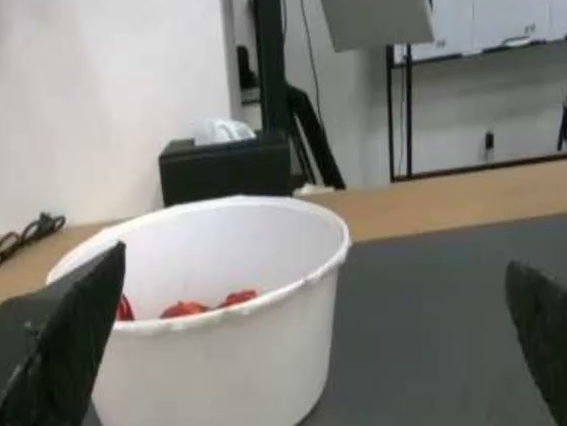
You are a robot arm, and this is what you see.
which one is more distant pixel x=558, y=236 or pixel x=58, y=111
Answer:
pixel x=58, y=111
In this picture, how far from the camera is pixel x=378, y=100? Answer in inches.
Answer:
123.3
What distance separates pixel x=519, y=389 from the camera? Answer in inches.
Answer:
14.4
Please tell me the depth of pixel x=334, y=390 as seen from the camera. Answer in inches.
Answer:
15.2
